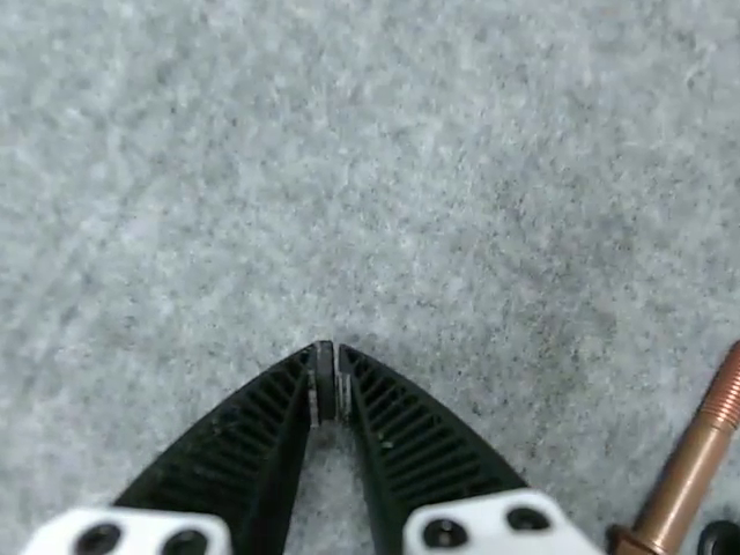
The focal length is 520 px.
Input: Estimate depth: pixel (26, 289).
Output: roughly 12.6 centimetres
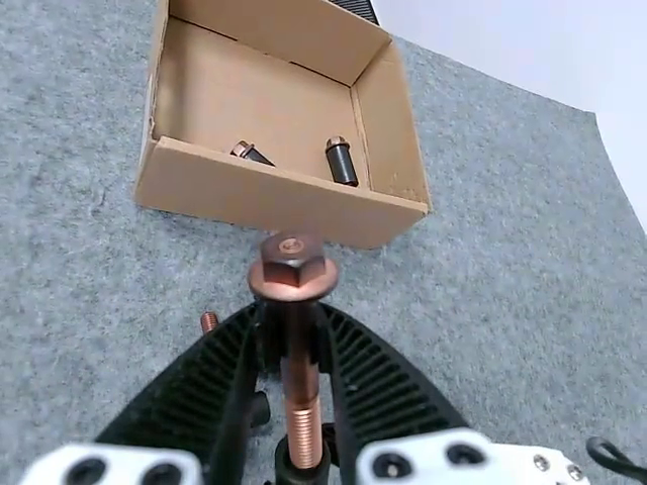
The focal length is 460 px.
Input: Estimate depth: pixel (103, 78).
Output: roughly 32.7 centimetres
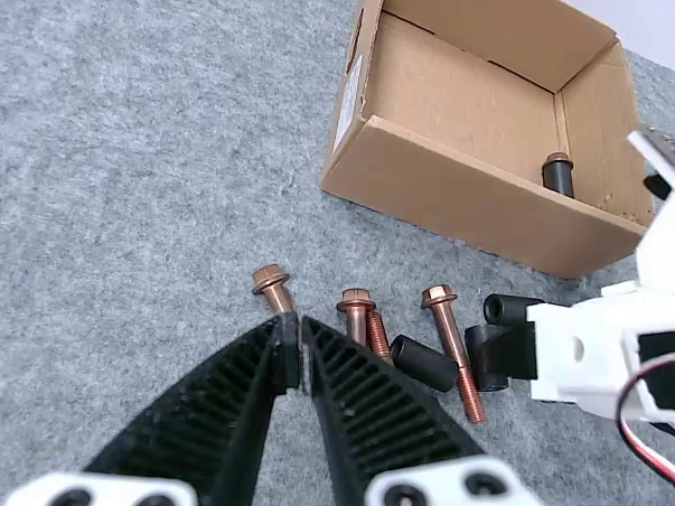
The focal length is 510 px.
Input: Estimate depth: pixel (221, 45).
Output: roughly 33.1 centimetres
